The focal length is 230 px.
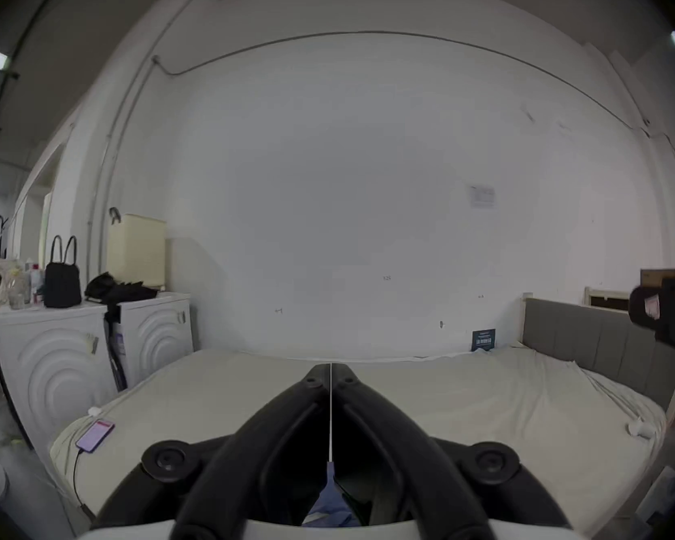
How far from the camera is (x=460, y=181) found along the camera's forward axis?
4.244 ft

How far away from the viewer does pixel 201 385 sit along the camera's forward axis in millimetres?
780

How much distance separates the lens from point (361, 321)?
1.325 meters

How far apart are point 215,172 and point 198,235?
47.8cm

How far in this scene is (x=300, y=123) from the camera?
1373 mm

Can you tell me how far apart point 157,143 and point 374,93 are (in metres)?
1.971

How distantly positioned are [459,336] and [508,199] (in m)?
0.998

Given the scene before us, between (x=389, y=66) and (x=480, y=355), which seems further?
(x=389, y=66)

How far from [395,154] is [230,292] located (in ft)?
4.584

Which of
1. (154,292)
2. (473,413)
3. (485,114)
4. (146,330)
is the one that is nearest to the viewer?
(473,413)

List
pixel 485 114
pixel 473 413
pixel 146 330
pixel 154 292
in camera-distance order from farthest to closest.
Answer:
pixel 485 114 → pixel 154 292 → pixel 146 330 → pixel 473 413

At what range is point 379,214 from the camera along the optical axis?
132.7 centimetres

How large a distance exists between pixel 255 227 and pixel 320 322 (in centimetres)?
72.1

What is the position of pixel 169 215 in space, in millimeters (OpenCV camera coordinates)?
(-1314, -425, 1453)

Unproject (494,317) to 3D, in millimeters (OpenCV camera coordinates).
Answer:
(1027, 312, 1261)

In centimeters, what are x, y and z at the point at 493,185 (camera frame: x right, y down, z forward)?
(107.0, -57.4, 127.6)

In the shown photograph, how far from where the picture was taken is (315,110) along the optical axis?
1367 mm

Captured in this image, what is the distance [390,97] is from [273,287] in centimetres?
157.0

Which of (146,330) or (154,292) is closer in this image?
(146,330)

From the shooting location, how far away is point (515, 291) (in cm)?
125.1

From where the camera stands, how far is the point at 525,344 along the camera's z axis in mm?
1094

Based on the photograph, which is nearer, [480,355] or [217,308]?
[480,355]

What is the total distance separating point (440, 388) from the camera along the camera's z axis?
0.812 m
